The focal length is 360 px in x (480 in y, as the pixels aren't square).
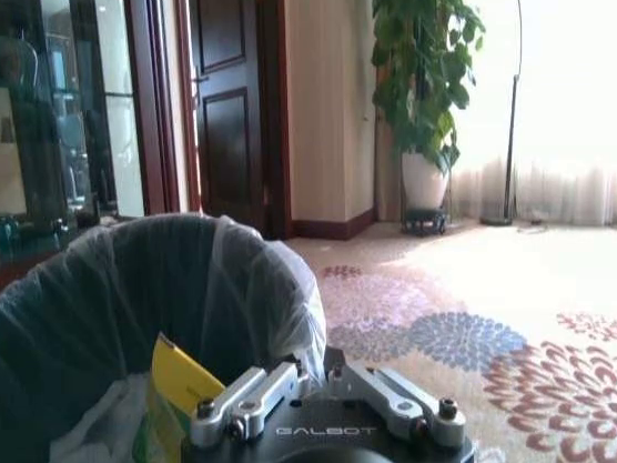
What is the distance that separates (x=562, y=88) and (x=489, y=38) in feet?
1.83

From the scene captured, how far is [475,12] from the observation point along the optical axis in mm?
2321

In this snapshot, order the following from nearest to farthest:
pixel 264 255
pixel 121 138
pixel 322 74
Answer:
1. pixel 264 255
2. pixel 121 138
3. pixel 322 74

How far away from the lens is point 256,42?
2404 mm

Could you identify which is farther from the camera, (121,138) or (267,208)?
(267,208)

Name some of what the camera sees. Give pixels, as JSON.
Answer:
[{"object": "yellowish wrapper", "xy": [176, 405]}]

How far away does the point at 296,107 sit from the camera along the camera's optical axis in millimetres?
2490

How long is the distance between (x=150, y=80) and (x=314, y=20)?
5.408 ft

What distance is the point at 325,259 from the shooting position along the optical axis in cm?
206.3

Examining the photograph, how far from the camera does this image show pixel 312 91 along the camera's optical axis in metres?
2.43

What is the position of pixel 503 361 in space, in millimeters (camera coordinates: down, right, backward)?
(284, 567, -1062)

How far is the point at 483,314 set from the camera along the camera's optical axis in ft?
4.38

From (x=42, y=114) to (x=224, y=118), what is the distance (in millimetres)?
1915

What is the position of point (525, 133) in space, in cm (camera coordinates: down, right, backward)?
(-53.4, 158.3, -269.4)

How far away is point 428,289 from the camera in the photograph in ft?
5.25

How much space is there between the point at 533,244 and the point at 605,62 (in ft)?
3.70

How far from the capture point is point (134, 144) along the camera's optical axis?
3.155ft

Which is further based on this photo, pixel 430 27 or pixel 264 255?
pixel 430 27
